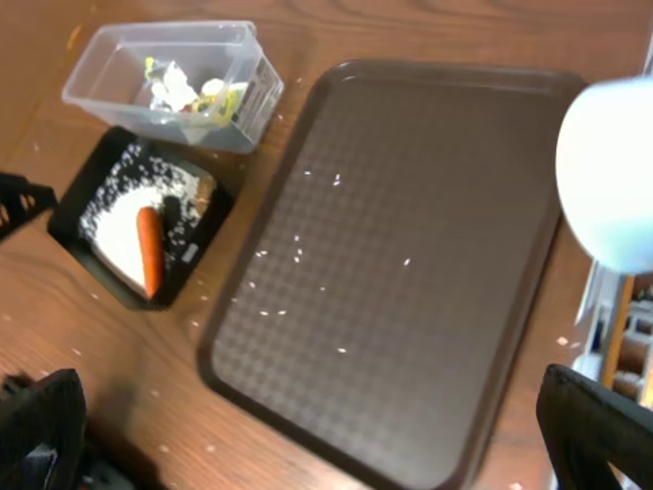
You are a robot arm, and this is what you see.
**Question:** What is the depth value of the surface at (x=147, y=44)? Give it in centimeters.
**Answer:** 62.7

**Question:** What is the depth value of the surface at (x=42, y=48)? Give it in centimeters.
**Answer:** 83.2

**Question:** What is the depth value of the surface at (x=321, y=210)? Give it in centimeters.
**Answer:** 48.2

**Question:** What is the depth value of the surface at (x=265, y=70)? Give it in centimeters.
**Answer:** 52.5

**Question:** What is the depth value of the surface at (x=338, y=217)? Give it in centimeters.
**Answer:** 47.0

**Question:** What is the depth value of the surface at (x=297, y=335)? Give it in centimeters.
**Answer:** 44.2

